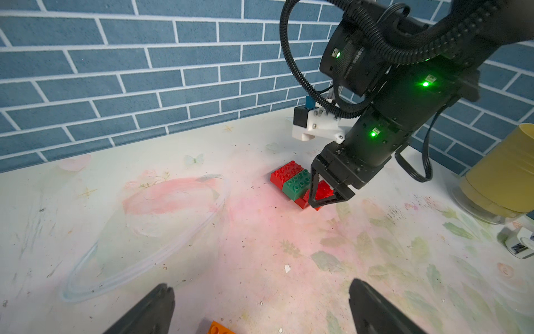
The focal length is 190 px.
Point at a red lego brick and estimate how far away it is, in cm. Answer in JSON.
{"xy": [292, 168], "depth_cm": 36.8}
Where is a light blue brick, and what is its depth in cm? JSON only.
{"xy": [62, 32], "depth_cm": 29.7}
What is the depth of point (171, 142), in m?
0.438
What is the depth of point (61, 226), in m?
0.285
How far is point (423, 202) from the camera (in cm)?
40.2
